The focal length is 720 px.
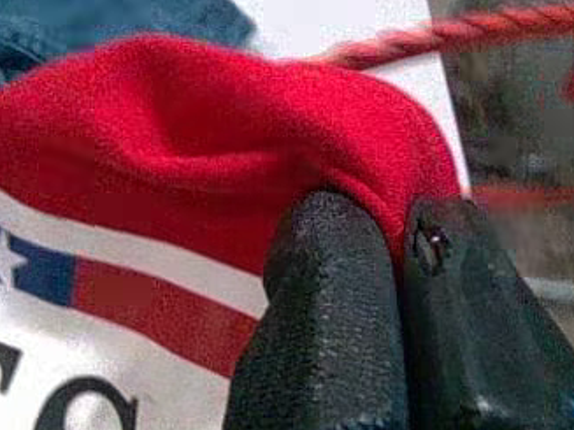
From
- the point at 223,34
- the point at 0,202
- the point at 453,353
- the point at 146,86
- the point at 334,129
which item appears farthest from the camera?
the point at 223,34

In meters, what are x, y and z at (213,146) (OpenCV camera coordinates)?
(-0.011, -0.010, 0.106)

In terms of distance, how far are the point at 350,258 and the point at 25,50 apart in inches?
12.42

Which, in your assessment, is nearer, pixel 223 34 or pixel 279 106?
pixel 279 106

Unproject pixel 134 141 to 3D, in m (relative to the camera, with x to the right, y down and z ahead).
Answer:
(-0.025, -0.012, 0.118)

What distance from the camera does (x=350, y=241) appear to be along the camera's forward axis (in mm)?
75

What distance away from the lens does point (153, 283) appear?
0.14 m

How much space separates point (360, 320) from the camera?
6.6cm

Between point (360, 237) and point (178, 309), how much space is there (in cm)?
6.5

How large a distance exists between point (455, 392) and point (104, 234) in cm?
9.3

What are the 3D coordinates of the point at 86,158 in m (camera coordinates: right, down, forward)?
(-0.035, -0.010, 0.126)

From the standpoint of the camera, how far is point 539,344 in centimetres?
6.5

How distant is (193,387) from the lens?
136 millimetres

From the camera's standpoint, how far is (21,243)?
0.485ft

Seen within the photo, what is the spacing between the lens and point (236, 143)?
0.10 meters

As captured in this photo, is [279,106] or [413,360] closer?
[413,360]

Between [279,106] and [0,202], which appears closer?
[279,106]

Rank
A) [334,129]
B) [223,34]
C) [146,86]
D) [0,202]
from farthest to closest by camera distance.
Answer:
[223,34]
[0,202]
[146,86]
[334,129]

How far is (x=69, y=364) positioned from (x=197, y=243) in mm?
40

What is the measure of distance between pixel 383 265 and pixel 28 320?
96 millimetres

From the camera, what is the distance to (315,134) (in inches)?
3.55

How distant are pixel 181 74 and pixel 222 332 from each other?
4.7cm

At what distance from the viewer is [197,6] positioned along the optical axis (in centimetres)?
44.9
